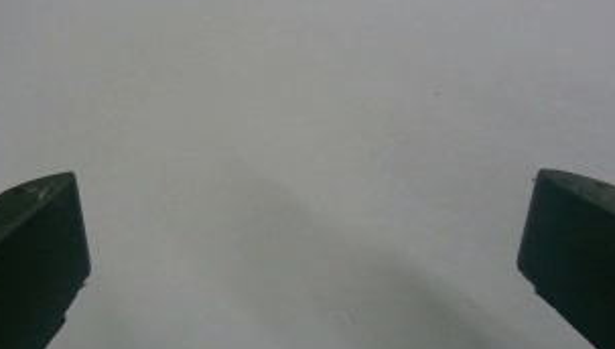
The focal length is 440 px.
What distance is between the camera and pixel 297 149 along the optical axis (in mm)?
175

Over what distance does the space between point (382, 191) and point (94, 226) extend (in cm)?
11.6

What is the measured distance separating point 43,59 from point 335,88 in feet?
0.543

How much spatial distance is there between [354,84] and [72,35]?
0.542 feet

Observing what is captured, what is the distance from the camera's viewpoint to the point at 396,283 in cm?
14.1

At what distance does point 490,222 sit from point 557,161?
0.032 meters

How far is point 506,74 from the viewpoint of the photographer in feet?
0.572

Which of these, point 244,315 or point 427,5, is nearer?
point 244,315

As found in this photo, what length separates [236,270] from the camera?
0.153 metres

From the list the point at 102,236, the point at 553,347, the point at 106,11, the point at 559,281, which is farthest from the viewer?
the point at 106,11

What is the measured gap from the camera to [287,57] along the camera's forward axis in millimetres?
201

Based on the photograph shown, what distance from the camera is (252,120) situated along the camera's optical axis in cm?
18.6

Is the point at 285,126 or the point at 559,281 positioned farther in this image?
the point at 285,126

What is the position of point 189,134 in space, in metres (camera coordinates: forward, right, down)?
(0.188, -0.051, -0.017)

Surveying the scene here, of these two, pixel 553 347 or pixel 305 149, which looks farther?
pixel 305 149

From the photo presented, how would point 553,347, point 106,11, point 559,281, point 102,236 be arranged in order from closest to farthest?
1. point 559,281
2. point 553,347
3. point 102,236
4. point 106,11

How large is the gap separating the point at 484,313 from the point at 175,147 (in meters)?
0.132

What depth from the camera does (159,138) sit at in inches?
7.49

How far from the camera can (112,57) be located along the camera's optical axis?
0.223m

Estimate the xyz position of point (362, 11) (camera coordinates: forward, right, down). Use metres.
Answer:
(0.207, 0.024, -0.074)

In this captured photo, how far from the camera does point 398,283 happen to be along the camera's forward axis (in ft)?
0.463

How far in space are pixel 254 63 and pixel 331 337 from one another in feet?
0.411

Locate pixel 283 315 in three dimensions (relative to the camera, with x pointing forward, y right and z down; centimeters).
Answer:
(14.2, -0.8, 4.6)
